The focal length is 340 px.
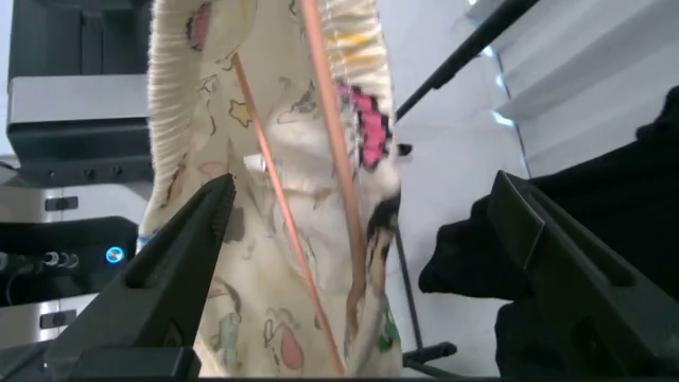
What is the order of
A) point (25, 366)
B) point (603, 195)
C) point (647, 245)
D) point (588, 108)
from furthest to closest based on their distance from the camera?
point (588, 108) > point (603, 195) > point (647, 245) > point (25, 366)

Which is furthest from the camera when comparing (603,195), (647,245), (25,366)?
(603,195)

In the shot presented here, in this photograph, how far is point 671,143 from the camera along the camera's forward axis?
502mm

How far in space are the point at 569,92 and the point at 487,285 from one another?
1.050 meters

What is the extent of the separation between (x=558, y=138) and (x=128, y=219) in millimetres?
1482

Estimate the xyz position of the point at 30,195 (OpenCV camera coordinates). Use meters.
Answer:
(-0.293, 0.004, 0.320)

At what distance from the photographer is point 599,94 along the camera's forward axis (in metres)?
1.164

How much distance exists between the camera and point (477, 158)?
1.447 m

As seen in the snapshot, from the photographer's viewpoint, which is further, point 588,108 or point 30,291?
point 588,108

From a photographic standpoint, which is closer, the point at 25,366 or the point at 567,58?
the point at 25,366

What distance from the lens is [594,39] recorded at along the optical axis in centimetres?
113.0

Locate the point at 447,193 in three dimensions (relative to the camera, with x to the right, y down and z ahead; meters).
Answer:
(0.433, 0.009, 1.357)

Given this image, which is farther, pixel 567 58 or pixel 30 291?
pixel 567 58

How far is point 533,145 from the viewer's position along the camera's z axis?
1454 mm

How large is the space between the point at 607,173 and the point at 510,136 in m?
1.035

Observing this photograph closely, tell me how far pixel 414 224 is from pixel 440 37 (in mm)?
899

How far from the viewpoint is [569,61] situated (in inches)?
47.53

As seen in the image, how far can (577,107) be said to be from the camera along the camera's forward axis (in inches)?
49.06

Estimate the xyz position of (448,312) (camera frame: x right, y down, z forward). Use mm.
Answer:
(394, 432, 1218)

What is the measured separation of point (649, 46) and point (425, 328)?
1118 mm

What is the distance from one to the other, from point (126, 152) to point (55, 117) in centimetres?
6.9

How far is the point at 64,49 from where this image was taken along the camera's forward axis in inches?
14.01

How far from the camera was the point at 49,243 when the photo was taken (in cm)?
32.3
